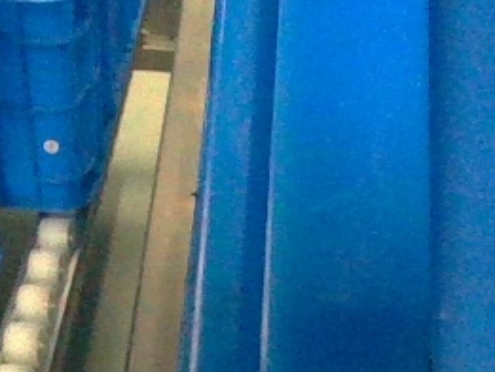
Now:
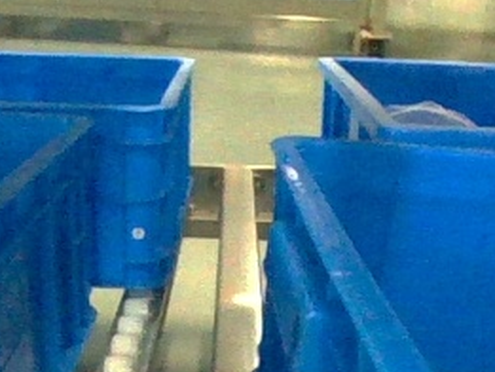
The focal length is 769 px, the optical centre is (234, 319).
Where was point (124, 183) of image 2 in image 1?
[26, 88]
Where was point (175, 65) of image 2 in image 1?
out of view
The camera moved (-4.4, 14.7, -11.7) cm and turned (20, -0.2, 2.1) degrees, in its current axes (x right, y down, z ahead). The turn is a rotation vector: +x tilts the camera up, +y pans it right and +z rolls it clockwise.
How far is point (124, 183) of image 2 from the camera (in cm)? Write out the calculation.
Match in image 1: (26, 88)
Lens distortion: small
Corrected for the turn = (26, 88) rotated by (-20, 0.2, -2.1) degrees = (34, 370)
Shift in y = 370 − 183 = 187 px
Pixels from centre = 370 − 319 = 51 px
Depth = (focal length × move down − pixels from centre × move ahead) ÷ shift = (769 × 14.7 − 51 × (-11.7)) ÷ 187 = (11304.3 − (-596.7)) ÷ 187 = 11901 ÷ 187 = 63.6 cm
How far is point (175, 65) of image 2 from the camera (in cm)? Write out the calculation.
Match in image 1: out of view, so can't triangulate
Estimated depth ≈ 90.7 cm
